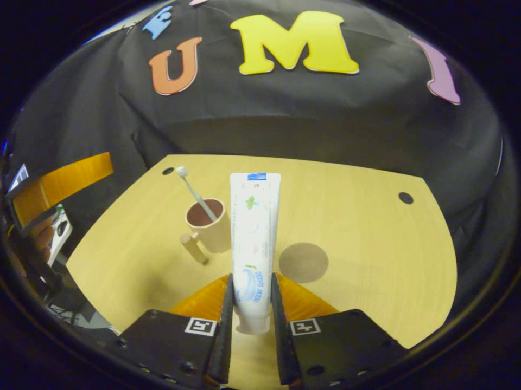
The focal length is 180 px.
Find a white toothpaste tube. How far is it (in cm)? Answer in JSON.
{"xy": [255, 227], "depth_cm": 11.3}
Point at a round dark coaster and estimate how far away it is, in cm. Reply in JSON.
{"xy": [304, 262], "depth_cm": 32.3}
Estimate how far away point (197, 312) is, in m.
0.078
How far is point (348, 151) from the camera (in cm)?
50.8
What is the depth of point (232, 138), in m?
0.625
